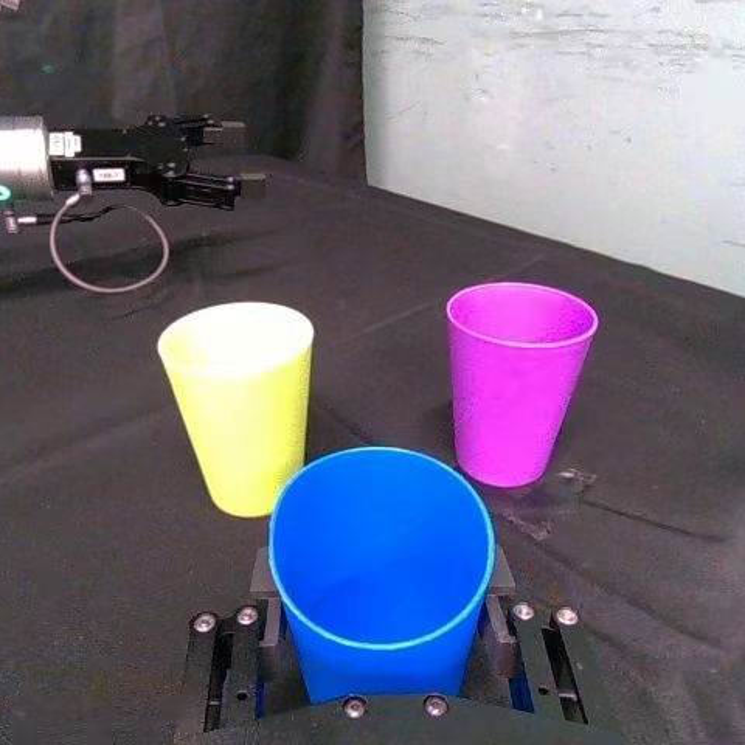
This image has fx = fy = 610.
Does the small yellow-green tapered plastic cup at (258, 446) fit in 4 inches of space side to side? Return JSON.
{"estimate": true}

closer to camera: the small yellow-green tapered plastic cup at (258, 446) or the blue cup at (382, 536)? Return JSON.
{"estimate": "blue cup"}

how big is the purple cup at (498, 419) lengthwise
In inches, please. Roughly is fine. Return JSON.
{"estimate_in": 4}

Sanity check: how long is the small yellow-green tapered plastic cup at (258, 446) really? In inches, please. Roughly is fine. Return JSON.
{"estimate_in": 4}

Before I do anything, I need to know how wide the purple cup at (498, 419) is. In inches, please. Roughly is fine. Return JSON.
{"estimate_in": 2}

Roughly how far is the purple cup at (498, 419) from the small yellow-green tapered plastic cup at (258, 446) in the actual scene? In inches, please. Roughly is fine. Return JSON.
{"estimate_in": 4}

